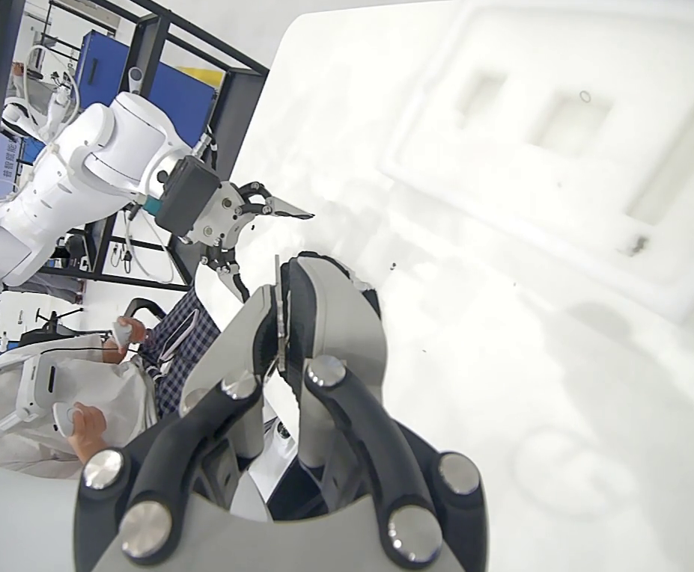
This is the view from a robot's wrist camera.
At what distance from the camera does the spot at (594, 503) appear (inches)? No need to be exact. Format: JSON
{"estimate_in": 12}
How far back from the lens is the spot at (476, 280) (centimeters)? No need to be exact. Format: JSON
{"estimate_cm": 38}
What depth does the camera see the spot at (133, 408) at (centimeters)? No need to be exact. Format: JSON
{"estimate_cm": 81}
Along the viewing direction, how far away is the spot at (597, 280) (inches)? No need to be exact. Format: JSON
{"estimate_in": 11}
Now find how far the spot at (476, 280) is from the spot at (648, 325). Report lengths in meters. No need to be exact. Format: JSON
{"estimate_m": 0.14}
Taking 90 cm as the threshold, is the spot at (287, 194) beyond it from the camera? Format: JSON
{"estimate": false}
